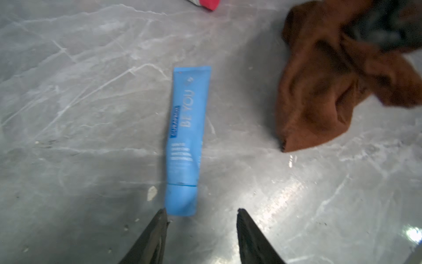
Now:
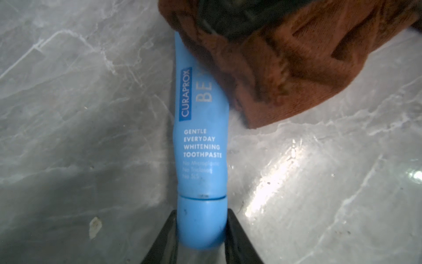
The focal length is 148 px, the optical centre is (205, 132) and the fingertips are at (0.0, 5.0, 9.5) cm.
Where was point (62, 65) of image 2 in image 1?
[145, 84]
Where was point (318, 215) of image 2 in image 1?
[305, 208]
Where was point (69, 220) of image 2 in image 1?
[135, 185]
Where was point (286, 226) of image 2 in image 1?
[283, 212]
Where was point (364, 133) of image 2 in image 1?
[337, 158]
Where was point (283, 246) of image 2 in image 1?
[280, 226]
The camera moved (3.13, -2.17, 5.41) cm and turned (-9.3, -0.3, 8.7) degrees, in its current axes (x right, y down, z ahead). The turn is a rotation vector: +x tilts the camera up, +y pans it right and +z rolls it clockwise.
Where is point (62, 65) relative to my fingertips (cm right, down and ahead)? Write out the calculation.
In image 1: (145, 84)
Lens distortion: small
Without the rotation = (145, 84) rotated by (9.3, 0.3, -8.7) degrees = (133, 66)
Shift in x = 133 - 62 = 71 px
Pixels from centre = 133 - 205 = -72 px
Depth = (focal length * move right - pixels from centre * move ahead) / shift = (148 * 3.13 - (-72) * 5.41) / 71 = (463.24 - (-389.52)) / 71 = 852.76 / 71 = 12.0 cm
Right of the camera ≈ -11.6 cm
Down from the camera ≈ -5.2 cm
From the fingertips = (right, down, depth) - fingertips = (-11.6, -5.2, 12.0) - (0.0, 5.0, 9.5) = (-11.6, -10.2, 2.5) cm
Would closing now pinch that exact spot? no
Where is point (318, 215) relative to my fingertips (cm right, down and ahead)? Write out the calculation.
In image 1: (305, 208)
Lens distortion: small
Without the rotation = (305, 208) rotated by (9.3, 0.3, -8.7) degrees = (308, 165)
Shift in y = 165 - 215 = -50 px
Pixels from centre = 165 - 132 = 33 px
Depth = (focal length * move down - pixels from centre * move ahead) / shift = (148 * (-2.17) - 33 * 5.41) / (-50) = (-321.16 - 178.53) / (-50) = -499.69 / (-50) = 10.0 cm
Right of the camera ≈ 7.7 cm
Down from the camera ≈ 5.3 cm
From the fingertips = (right, down, depth) - fingertips = (7.7, 5.3, 10.0) - (0.0, 5.0, 9.5) = (7.7, 0.3, 0.5) cm
Would closing now pinch that exact spot? no
